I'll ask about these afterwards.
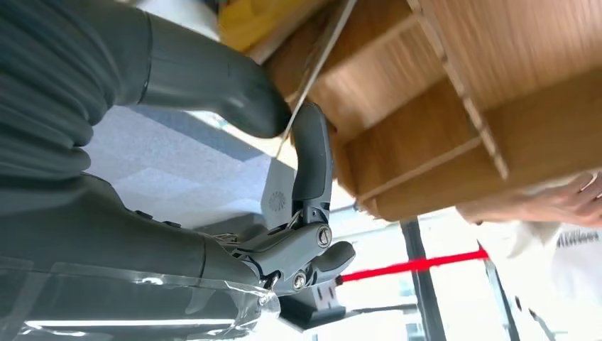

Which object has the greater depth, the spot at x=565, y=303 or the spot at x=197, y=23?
the spot at x=565, y=303
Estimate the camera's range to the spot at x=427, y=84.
around 20.6 centimetres
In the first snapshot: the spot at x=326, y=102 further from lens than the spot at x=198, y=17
yes
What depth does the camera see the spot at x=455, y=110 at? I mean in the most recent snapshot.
around 19.2 centimetres
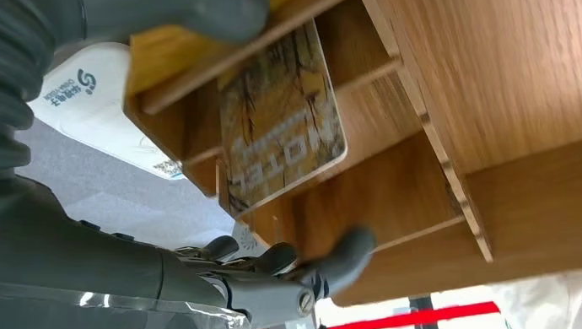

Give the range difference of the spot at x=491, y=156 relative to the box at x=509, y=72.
around 3.9 centimetres
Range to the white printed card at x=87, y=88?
around 19.4 centimetres
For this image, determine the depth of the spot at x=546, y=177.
around 20.5 centimetres
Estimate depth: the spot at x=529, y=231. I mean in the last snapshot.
around 19.9 centimetres
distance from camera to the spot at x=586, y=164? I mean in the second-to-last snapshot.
around 18.2 centimetres
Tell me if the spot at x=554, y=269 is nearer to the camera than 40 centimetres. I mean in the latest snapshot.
yes
